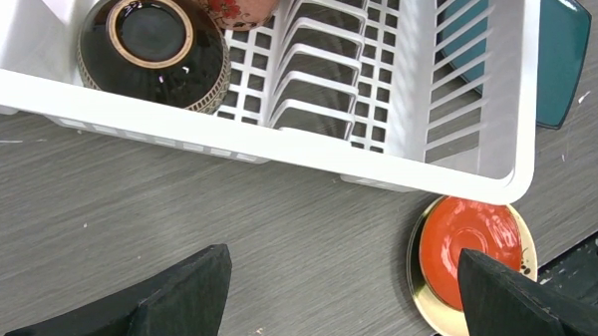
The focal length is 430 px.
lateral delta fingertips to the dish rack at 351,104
Just about 0.5 cm right.

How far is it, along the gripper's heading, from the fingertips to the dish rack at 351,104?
It's 22.5 cm.

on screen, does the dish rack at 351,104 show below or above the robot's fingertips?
The dish rack at 351,104 appears above the robot's fingertips in the frame.

